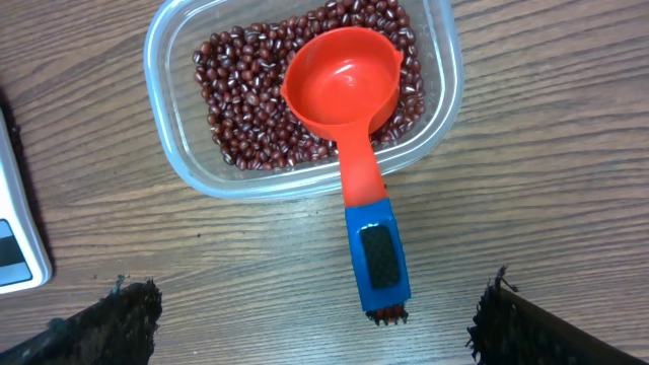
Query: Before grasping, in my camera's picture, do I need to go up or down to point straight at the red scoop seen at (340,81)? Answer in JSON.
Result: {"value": "up"}
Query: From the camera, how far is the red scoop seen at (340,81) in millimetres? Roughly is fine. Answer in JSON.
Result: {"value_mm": 203}
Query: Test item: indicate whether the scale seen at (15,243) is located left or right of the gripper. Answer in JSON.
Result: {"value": "left"}
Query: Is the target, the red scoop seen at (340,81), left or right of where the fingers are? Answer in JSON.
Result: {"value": "right"}
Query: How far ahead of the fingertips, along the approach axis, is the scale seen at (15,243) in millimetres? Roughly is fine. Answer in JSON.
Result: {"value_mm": 149}
